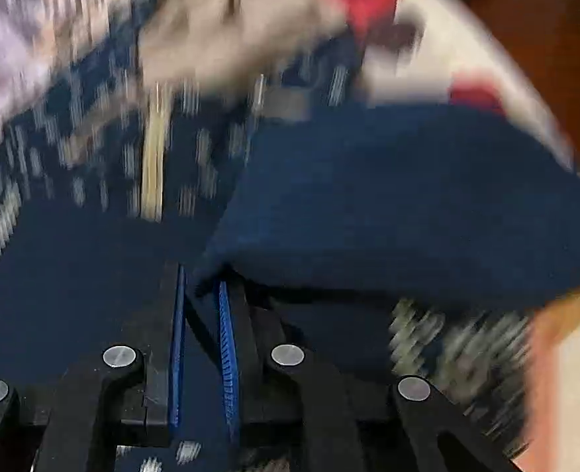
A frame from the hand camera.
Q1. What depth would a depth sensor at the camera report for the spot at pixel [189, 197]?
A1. I'd say 22 cm.

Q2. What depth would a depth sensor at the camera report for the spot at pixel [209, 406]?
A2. I'd say 18 cm.

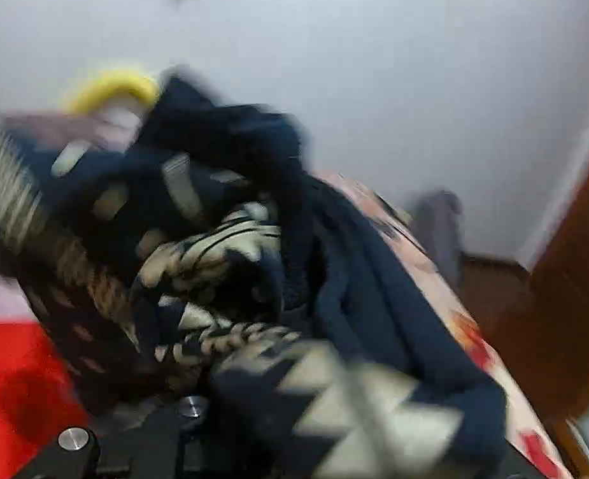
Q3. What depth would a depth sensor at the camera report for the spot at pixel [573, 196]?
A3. I'd say 166 cm.

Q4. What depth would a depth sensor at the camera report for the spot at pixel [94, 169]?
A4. I'd say 10 cm.

